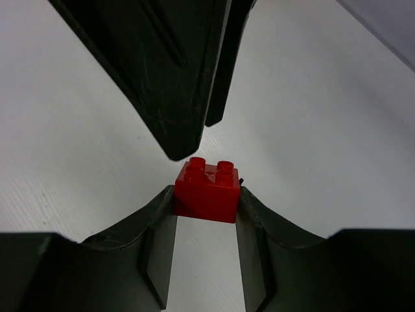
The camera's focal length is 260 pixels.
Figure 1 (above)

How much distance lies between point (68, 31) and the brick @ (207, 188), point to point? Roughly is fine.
0.41 m
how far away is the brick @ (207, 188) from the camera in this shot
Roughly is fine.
0.12 m
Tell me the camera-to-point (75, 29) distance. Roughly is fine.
0.08 m
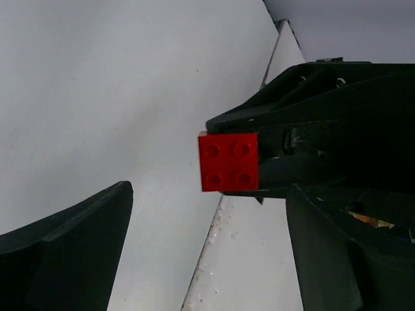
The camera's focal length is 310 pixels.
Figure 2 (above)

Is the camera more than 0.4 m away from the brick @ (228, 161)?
no
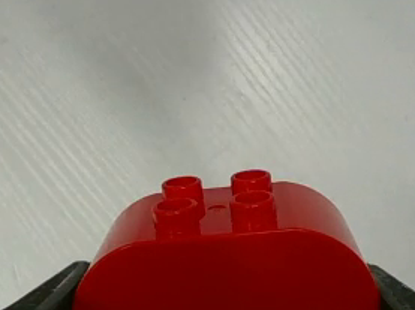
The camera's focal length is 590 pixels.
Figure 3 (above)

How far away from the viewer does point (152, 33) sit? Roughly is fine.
0.26 m
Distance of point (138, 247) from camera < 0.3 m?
yes
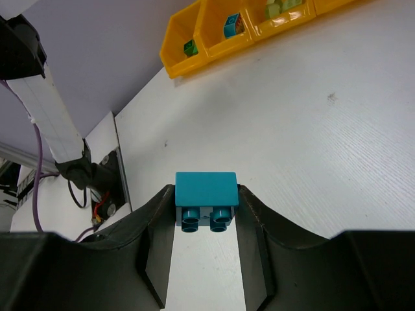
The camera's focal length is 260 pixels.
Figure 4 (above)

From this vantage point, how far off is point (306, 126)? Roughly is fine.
0.40 m
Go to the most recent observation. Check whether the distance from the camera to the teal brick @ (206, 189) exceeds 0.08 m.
yes
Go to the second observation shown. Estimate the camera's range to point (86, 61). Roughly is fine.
0.31 m
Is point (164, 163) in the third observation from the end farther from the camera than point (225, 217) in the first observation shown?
yes
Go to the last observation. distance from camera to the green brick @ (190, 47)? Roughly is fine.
0.67 m
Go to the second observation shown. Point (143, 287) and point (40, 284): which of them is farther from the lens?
point (143, 287)
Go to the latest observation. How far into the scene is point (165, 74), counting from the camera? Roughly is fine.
0.74 m
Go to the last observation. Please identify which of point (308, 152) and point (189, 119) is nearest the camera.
point (308, 152)
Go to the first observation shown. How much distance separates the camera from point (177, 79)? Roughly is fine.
0.09 m
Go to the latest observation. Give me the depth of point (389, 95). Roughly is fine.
0.34 m
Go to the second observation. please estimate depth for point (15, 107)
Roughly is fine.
0.27 m
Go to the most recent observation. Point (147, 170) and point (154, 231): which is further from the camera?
point (147, 170)
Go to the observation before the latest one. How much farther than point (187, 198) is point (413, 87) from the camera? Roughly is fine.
0.13 m
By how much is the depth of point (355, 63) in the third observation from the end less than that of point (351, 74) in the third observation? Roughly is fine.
0.10 m
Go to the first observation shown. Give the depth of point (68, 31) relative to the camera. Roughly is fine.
0.40 m
